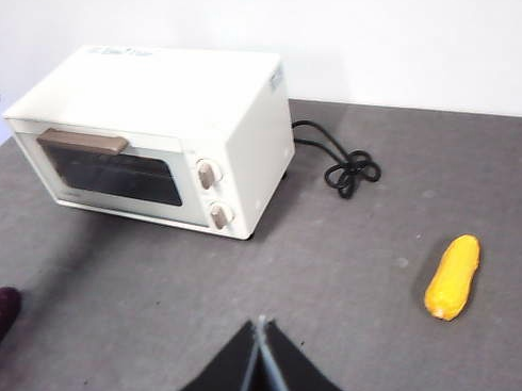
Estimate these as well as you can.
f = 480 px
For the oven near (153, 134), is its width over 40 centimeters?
Nope

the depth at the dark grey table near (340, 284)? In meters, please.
0.655 meters

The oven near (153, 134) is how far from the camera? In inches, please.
23.7 inches

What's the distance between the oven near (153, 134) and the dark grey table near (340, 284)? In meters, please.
0.315 meters

